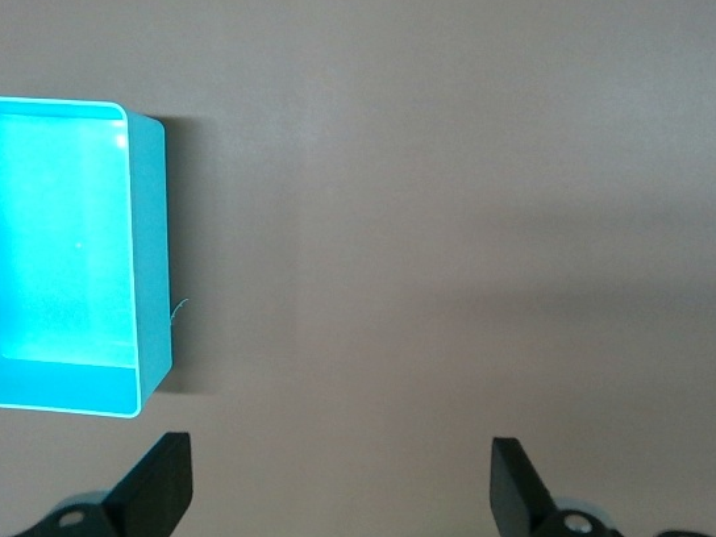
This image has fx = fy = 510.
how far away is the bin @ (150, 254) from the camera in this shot 56.1 centimetres
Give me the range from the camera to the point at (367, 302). 60.3 centimetres
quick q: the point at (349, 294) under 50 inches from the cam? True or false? true
